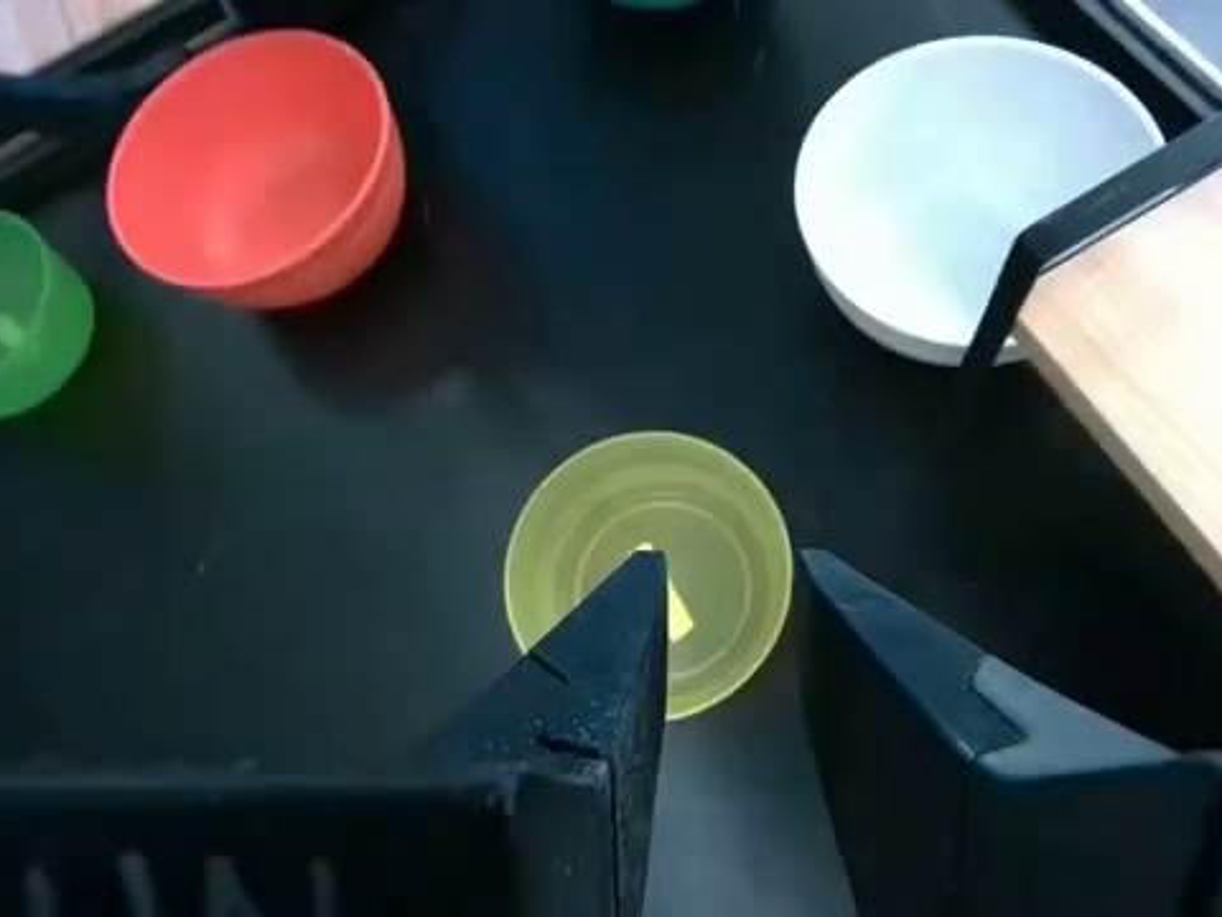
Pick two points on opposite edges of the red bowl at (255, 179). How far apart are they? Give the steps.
True size ≈ 15.3 cm
Edge pixels: (110, 169), (403, 169)
Size in pixels = 403 − 110 = 293 px
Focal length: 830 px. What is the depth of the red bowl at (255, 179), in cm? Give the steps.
Depth = focal length × true size ÷ size in pixels = 830 × 15.3 ÷ 293 = 43.3 cm
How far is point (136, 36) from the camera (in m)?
0.541
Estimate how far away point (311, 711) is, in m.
0.385
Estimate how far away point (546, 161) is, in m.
0.468
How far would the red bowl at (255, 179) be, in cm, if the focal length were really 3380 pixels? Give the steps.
Depth = focal length × true size ÷ size in pixels = 3380 × 15.3 ÷ 293 = 176.5 cm
